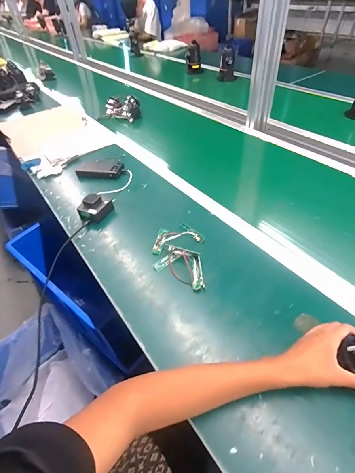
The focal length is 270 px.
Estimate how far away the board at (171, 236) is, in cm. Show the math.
Edge pixels: (151, 252), (203, 237)
Actual span ≈ 13.8 cm
Span in the image = √((203 − 151)² + (252 − 237)²) = 54 px
Distance from the camera = focal length × actual span ÷ span in the image = 270 × 13.8 ÷ 54 = 69.0 cm
